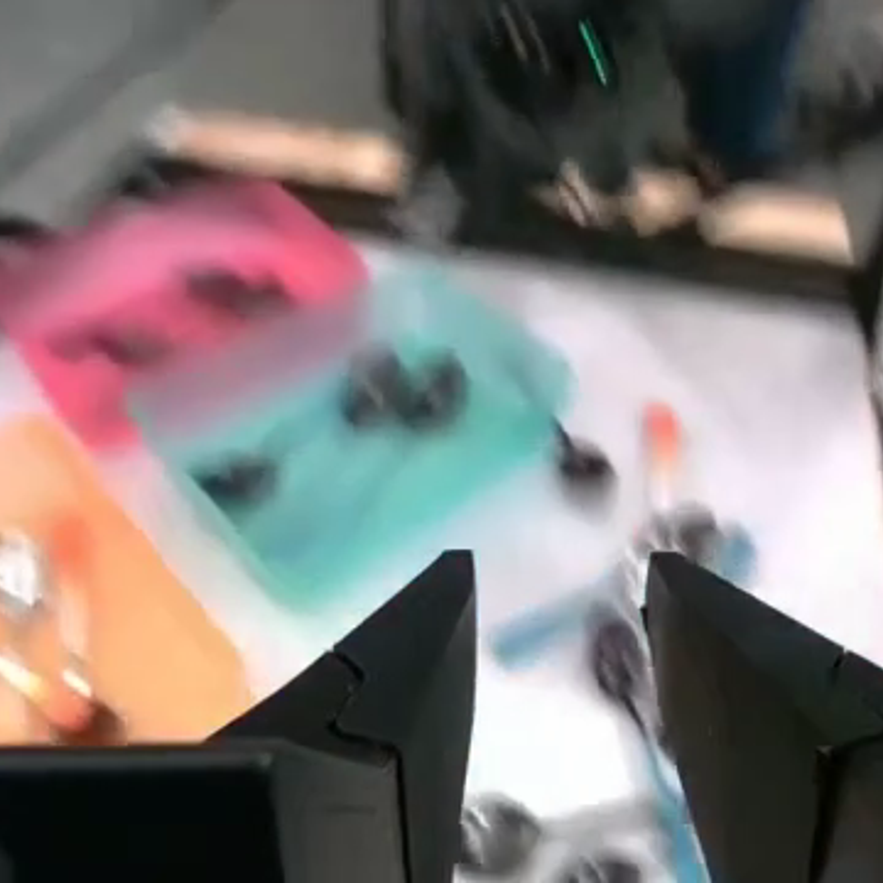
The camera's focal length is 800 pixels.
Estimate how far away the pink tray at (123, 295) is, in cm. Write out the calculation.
Actual size ≈ 26.0 cm
Edge pixels: (27, 365), (282, 195)
Size in pixels = √((282 - 27)² + (365 - 195)²) = 306 px
Distance from the camera = focal length × actual size / size in pixels = 800 × 26.0 / 306 = 68.0 cm
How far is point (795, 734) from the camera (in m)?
0.064
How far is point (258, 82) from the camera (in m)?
2.774
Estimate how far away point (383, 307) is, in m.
0.632
